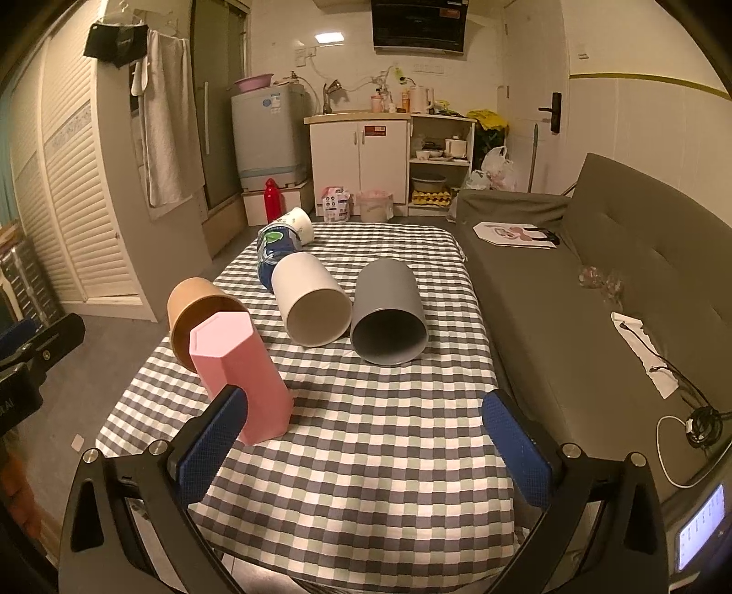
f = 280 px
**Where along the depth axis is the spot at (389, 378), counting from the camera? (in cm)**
25.6 centimetres

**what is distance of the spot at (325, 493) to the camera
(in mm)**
168 millimetres

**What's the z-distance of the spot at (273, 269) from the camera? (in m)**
0.333 metres

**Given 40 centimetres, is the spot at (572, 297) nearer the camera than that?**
No

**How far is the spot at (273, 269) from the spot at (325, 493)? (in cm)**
25.8 centimetres

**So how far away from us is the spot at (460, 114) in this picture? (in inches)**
72.0 inches

